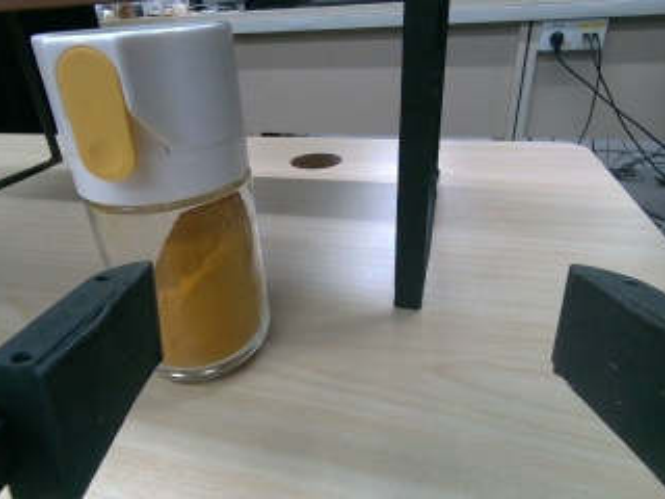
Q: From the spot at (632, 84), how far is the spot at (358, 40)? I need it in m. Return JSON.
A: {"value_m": 0.797}
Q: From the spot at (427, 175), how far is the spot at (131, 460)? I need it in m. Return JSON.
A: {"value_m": 0.088}
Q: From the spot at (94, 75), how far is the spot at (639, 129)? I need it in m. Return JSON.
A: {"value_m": 1.639}
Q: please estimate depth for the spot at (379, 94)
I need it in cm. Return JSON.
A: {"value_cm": 147.2}
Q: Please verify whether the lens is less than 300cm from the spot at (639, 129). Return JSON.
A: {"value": true}
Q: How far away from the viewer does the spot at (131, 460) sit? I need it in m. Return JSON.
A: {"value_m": 0.088}
